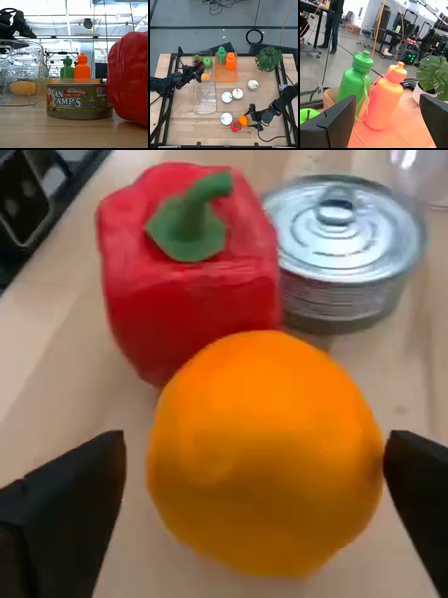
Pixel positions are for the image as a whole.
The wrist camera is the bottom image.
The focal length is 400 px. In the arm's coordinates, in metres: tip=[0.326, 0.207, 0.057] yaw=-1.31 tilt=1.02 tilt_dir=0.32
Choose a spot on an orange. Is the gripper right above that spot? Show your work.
Orange: at (265, 449)
Going straight down, the gripper lands at: (253, 444)
Gap right in the picture ≈ 0.003 m
Gap up in the picture ≈ -0.009 m
Picture right, in the arm's axes = (cos(yaw), sin(yaw)) = (cos(-1.31), sin(-1.31)) = (0.258, -0.966)
Picture up, in the arm's axes = (-sin(yaw), cos(yaw)) = (0.966, 0.258)
Move = gap right × picture right + gap up × picture up = 0.003 × (0.258, -0.966) + (-0.009) × (0.966, 0.258) = (-0.008, -0.005) m
Target = tip + move = (0.326, 0.207) + (-0.008, -0.005) = (0.318, 0.202) m
Distance to move = √((-0.008)² + (-0.005)²) = 0.009 m
Lined up (within 0.02 m)? 0.009 < 0.02, so yes
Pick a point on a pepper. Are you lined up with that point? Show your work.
Pepper: at (186, 268)
Going straight down, the gripper lands at: (253, 444)
Gap right in the picture ≈ -0.019 m
Gap up in the picture ≈ 0.055 m
Picture right, in the arm's axes = (cos(yaw), sin(yaw)) = (cos(-1.31), sin(-1.31)) = (0.258, -0.966)
Picture up, in the arm's axes = (-sin(yaw), cos(yaw)) = (0.966, 0.258)
Move = gap right × picture right + gap up × picture up = -0.019 × (0.258, -0.966) + 0.055 × (0.966, 0.258) = (0.048, 0.033) m
Target = tip + move = (0.326, 0.207) + (0.048, 0.033) = (0.374, 0.240) m
Distance to move = √(0.048² + 0.033²) = 0.058 m
Lined up (within 0.02 m)? 0.058 ≥ 0.02, so no
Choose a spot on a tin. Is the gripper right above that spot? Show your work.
Tin: at (344, 242)
Going straight down, the gripper lands at: (253, 444)
Gap right in the picture ≈ 0.048 m
Gap up in the picture ≈ 0.115 m
Picture right, in the arm's axes = (cos(yaw), sin(yaw)) = (cos(-1.31), sin(-1.31)) = (0.258, -0.966)
Picture up, in the arm's axes = (-sin(yaw), cos(yaw)) = (0.966, 0.258)
Move = gap right × picture right + gap up × picture up = 0.048 × (0.258, -0.966) + 0.115 × (0.966, 0.258) = (0.123, -0.017) m
Target = tip + move = (0.326, 0.207) + (0.123, -0.017) = (0.449, 0.190) m
Distance to move = √(0.123² + (-0.017)²) = 0.124 m
Lined up (within 0.02 m)? 0.124 ≥ 0.02, so no
